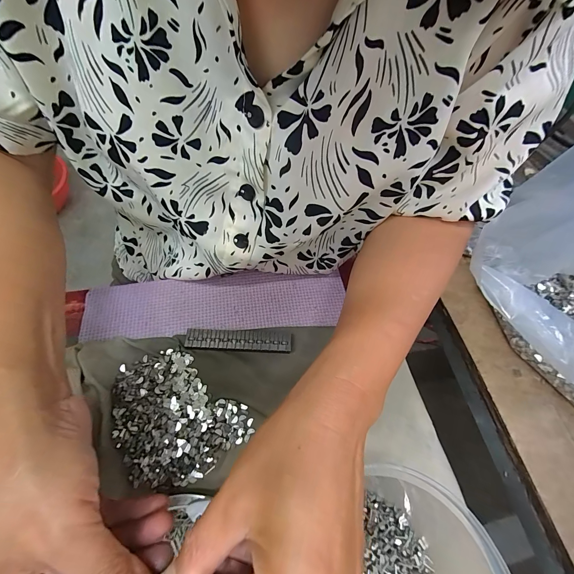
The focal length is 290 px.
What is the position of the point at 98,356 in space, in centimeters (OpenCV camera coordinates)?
(-16.8, 6.3, 25.7)

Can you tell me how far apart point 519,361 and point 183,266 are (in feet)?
1.088

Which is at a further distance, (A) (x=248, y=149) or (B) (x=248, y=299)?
(B) (x=248, y=299)

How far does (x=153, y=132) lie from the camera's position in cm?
18.8

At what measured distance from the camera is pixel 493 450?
0.276 meters

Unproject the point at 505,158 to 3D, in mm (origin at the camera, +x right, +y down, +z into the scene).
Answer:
(144, -85, 190)

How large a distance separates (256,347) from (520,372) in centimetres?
24.0

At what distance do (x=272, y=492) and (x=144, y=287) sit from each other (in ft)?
0.825

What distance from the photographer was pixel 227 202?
22.5 cm

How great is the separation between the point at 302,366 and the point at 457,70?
238mm

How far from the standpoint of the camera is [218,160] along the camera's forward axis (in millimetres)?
204

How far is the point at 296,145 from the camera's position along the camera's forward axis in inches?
6.68

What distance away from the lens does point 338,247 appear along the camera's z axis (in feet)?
0.867

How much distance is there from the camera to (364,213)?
0.223 m

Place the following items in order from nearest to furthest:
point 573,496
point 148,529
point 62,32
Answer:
point 148,529, point 62,32, point 573,496

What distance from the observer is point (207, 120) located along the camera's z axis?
189 mm

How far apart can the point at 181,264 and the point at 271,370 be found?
0.141 m

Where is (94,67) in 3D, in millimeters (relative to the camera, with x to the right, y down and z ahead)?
(-115, -131, 172)

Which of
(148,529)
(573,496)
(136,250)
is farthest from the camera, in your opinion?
(136,250)

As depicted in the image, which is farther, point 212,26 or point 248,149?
point 248,149

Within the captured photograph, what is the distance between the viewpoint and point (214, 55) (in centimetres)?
16.3

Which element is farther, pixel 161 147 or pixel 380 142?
pixel 161 147

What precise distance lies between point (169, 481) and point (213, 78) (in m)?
0.282
